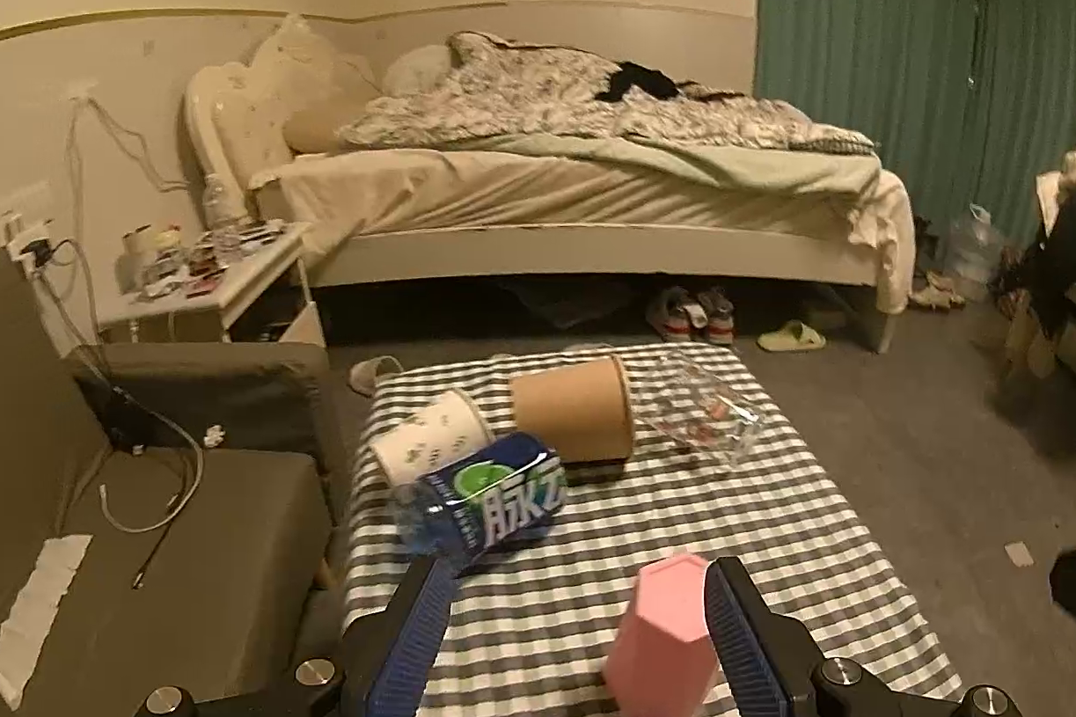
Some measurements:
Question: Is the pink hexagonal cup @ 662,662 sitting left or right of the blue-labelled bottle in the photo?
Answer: right

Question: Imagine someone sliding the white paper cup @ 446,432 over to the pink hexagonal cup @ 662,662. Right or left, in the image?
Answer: right

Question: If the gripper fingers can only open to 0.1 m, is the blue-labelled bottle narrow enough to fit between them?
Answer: yes

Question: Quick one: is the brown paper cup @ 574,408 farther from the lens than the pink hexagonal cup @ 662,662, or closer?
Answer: farther

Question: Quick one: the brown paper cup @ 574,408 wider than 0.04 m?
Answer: yes

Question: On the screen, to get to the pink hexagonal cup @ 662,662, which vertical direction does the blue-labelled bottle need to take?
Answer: down

